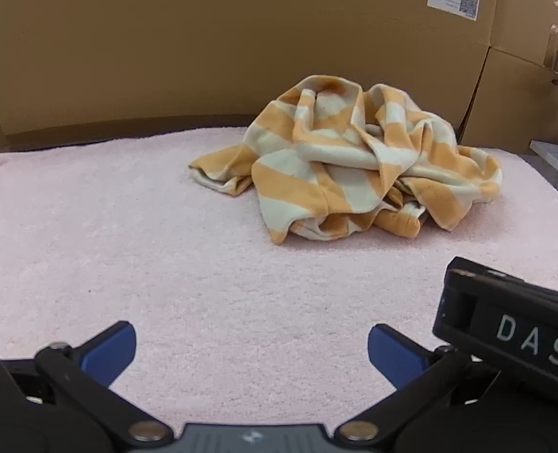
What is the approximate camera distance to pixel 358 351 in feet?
0.65

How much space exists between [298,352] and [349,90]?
23.7 cm

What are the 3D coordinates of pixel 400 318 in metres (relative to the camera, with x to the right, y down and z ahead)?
(0.079, 0.058, 0.218)

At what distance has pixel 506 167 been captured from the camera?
422mm

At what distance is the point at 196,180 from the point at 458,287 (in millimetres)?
282

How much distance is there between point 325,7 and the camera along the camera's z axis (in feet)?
1.17

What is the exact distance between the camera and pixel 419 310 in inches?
8.82

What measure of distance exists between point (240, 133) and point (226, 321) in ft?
0.85

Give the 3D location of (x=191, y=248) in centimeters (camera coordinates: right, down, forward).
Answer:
(-6.5, 1.6, 26.2)

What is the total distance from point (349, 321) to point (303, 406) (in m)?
0.07

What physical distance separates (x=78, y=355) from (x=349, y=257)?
205 mm

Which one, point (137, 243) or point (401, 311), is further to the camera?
point (137, 243)

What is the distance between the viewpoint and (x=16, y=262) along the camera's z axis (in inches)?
9.12

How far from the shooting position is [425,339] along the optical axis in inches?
8.07

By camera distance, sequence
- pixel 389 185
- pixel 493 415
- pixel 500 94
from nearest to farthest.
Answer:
pixel 493 415 → pixel 389 185 → pixel 500 94

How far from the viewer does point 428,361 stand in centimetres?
9.7

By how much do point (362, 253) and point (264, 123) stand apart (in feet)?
0.50

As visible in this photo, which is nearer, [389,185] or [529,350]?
[529,350]

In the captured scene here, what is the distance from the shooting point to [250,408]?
16.7 cm

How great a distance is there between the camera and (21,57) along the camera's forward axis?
13.10 inches

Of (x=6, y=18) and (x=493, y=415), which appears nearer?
(x=493, y=415)

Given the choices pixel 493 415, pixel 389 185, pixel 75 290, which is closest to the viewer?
pixel 493 415

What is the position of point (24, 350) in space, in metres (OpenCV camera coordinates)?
(-0.158, 0.077, 0.175)
